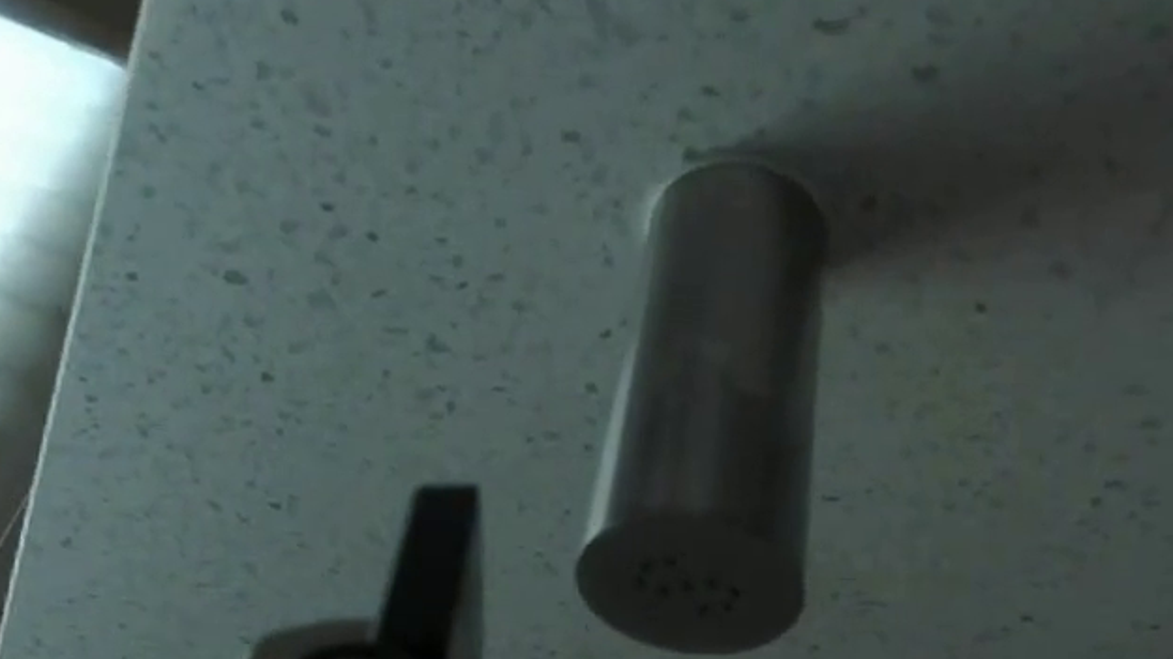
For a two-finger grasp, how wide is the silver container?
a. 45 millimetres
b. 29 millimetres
b

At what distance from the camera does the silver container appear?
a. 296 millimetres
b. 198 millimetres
b

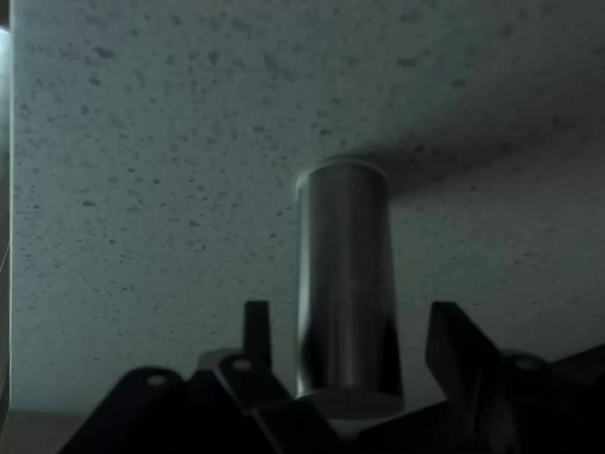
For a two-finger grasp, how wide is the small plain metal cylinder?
29 millimetres

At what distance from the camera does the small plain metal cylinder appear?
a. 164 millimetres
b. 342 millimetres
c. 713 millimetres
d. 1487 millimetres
a

